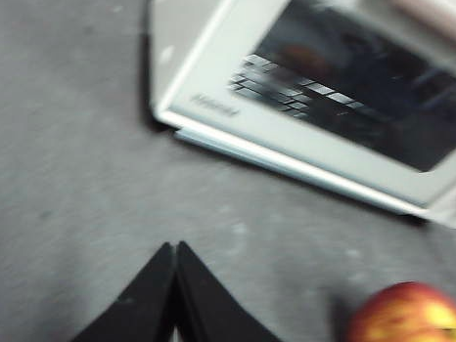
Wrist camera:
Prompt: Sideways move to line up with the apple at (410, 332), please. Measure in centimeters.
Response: Maybe 14.1cm right.

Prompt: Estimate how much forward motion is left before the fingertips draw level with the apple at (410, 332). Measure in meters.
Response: It's 0.109m.

